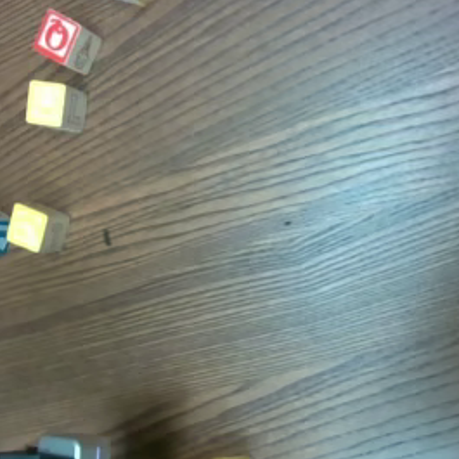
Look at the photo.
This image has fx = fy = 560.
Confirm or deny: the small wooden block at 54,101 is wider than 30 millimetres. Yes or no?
Yes
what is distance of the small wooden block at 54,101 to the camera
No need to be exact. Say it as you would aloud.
Three hundred ninety-six millimetres
